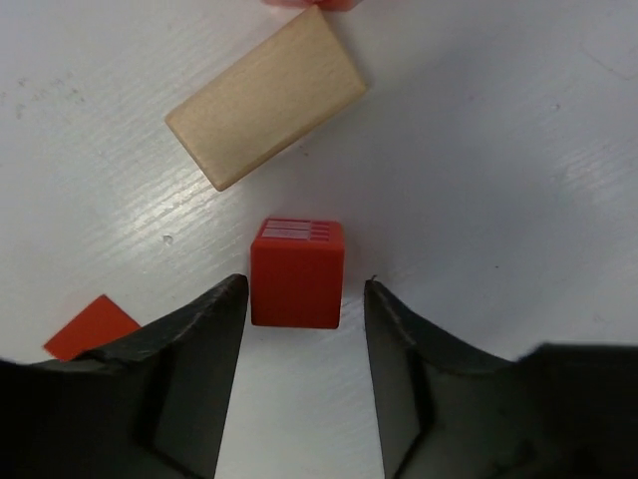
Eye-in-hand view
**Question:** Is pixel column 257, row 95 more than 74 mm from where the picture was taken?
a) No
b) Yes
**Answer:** b) Yes

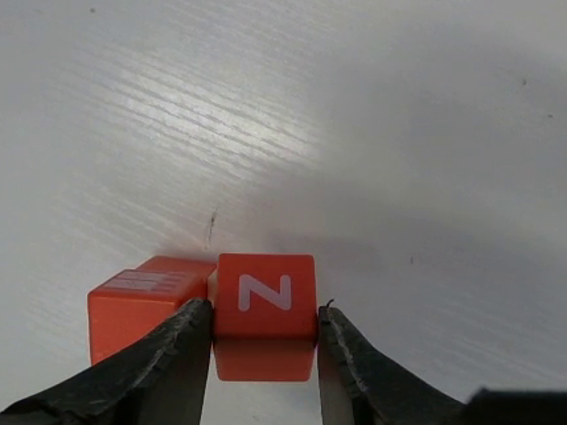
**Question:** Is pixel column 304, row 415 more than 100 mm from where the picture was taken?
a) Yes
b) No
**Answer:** a) Yes

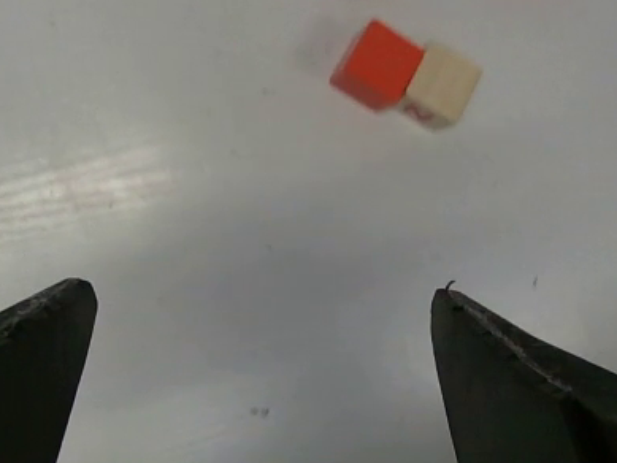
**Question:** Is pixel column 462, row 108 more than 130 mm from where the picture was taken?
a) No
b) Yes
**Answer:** b) Yes

